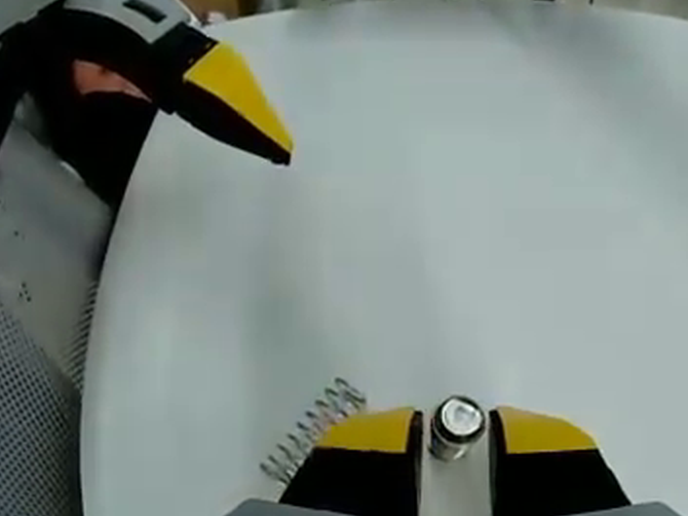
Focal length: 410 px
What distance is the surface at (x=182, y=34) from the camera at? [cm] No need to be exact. In camera coordinates, the surface at (x=182, y=34) has a depth of 13 cm.
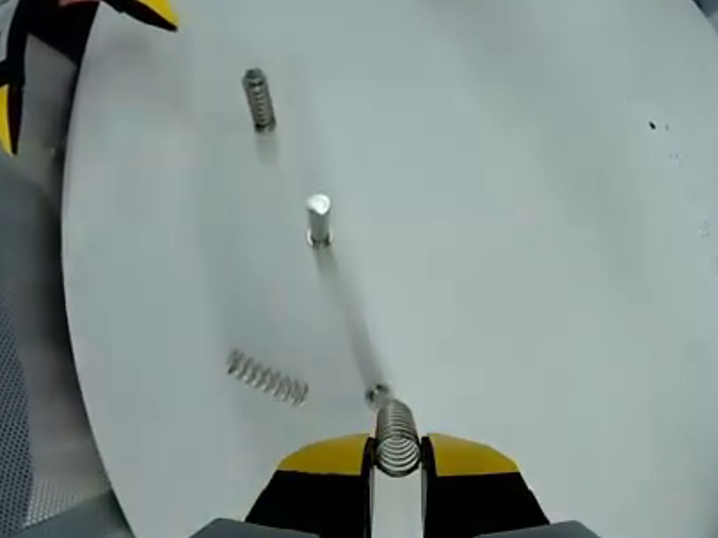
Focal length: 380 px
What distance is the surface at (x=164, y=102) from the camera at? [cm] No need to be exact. In camera coordinates, the surface at (x=164, y=102) has a depth of 26 cm.
